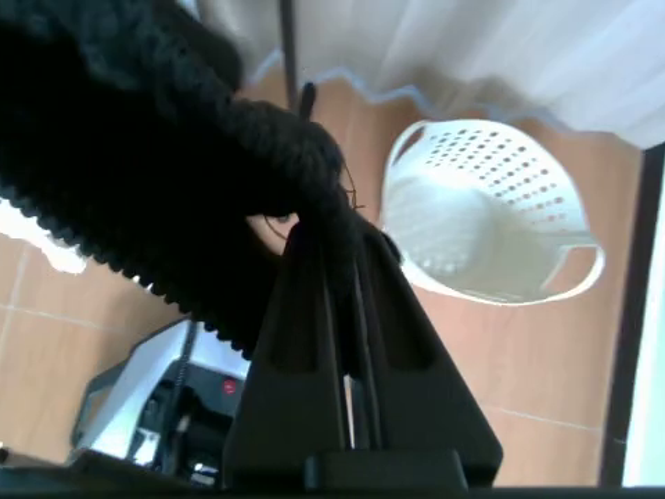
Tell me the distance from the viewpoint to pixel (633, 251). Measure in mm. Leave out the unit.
1280
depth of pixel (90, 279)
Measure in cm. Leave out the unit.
120
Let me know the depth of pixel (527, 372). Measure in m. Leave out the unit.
1.24
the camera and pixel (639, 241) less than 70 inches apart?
Yes.
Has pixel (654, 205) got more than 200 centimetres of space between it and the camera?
No.
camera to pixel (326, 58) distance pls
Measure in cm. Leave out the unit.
117
